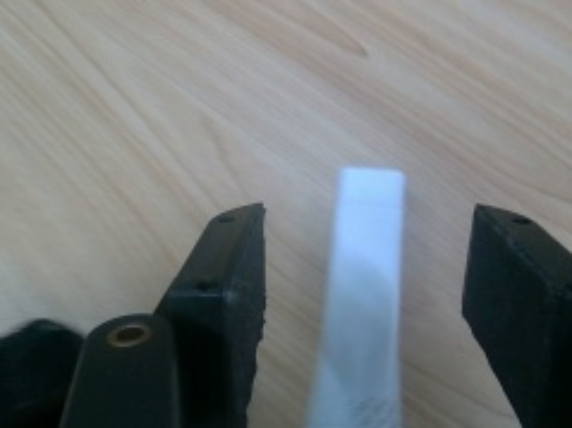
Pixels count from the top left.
Let me know the depth of the point at <10, 151>. Roughly is fine.
Answer:
0.19 m
Which is closer: the point at <357, 228>, the point at <537, 412>?
Answer:
The point at <537, 412>
Hey, which is nearer the camera, the point at <149, 357> or the point at <223, 106>?
Answer:
The point at <149, 357>
Give me the depth of the point at <314, 22>. Roughly is fine.
Answer:
0.20 m
